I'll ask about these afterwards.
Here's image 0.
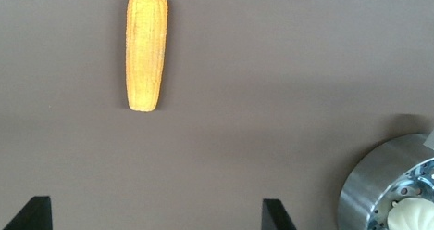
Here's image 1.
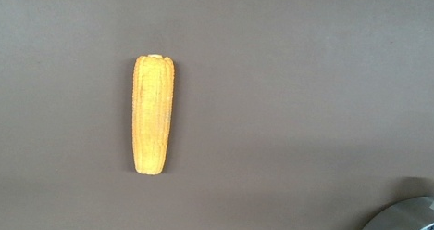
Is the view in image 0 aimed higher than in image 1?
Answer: No.
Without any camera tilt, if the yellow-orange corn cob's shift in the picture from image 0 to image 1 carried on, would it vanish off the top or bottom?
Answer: Bottom.
